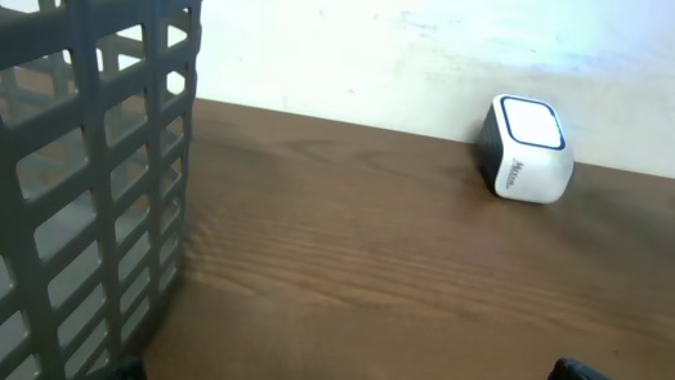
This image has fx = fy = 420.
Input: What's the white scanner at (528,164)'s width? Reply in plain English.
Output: The white scanner at (528,164) is approximately 12.7 cm in width.
